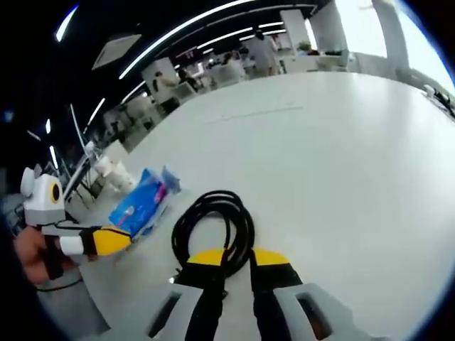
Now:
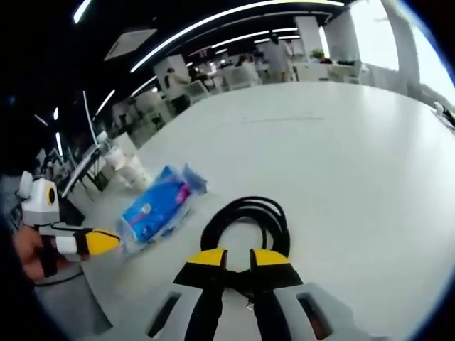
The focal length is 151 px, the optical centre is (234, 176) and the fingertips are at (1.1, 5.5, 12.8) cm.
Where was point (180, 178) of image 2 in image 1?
[158, 179]
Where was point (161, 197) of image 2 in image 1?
[142, 198]
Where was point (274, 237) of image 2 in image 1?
[238, 230]
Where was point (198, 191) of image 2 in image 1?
[173, 190]
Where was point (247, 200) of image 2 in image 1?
[211, 195]
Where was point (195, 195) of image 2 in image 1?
[170, 194]
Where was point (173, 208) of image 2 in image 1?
[152, 208]
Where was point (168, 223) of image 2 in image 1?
[148, 222]
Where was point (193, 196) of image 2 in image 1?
[169, 195]
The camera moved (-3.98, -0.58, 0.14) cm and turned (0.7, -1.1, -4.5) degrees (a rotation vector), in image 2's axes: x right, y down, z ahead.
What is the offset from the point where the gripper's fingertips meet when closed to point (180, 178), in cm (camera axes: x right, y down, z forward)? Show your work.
In image 1: (158, 179)
Lens distortion: too large to triangulate
Estimated depth ≈ 25.1 cm
Right of the camera ≈ -9.4 cm
Down from the camera ≈ 0.3 cm
From the fingertips = (right, down, depth) - fingertips = (-9.4, 0.3, 25.1) - (1.1, 5.5, 12.8) = (-10.5, -5.2, 12.3) cm
Between the fingers? no
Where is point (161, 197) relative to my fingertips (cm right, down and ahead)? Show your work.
In image 1: (142, 198)
Lens distortion: too large to triangulate
Estimated depth ≈ 24.2 cm
Right of the camera ≈ -13.0 cm
Down from the camera ≈ 3.6 cm
From the fingertips = (right, down, depth) - fingertips = (-13.0, 3.6, 24.2) - (1.1, 5.5, 12.8) = (-14.1, -1.9, 11.4) cm
Between the fingers? no
